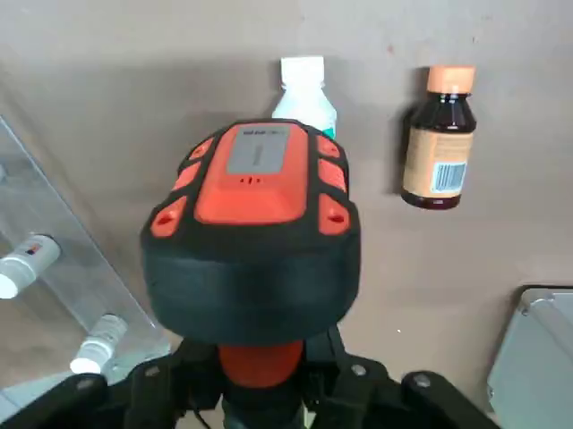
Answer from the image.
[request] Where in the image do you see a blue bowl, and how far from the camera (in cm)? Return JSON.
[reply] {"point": null, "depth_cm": null}
[request] How much is the distance from the point at (559, 222) to the white bottle near (304, 94)? In cm, please. Return JSON.
[reply] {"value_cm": 26.0}
[request] How far is the point at (447, 132) from where the picture was taken? In cm, please. Return JSON.
[reply] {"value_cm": 23.2}
[request] What distance is the brown bottle from the camera at? In cm, please. Return JSON.
[reply] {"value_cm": 23.5}
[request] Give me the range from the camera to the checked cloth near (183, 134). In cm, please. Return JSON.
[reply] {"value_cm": null}
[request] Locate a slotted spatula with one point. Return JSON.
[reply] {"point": null}
[request] Need depth of the point at (353, 37) from the camera. In cm, please. Return JSON.
[reply] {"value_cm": 24.1}
